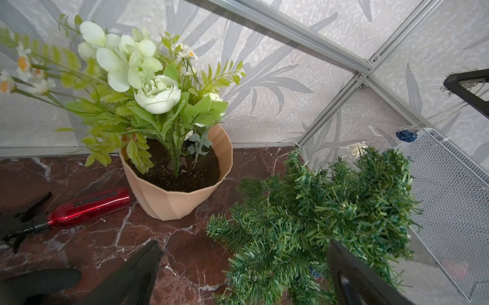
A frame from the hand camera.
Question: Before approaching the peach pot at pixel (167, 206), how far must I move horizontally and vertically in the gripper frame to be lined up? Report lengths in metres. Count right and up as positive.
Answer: [-0.131, -0.123]

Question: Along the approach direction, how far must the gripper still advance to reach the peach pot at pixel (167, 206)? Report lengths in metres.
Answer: 0.162

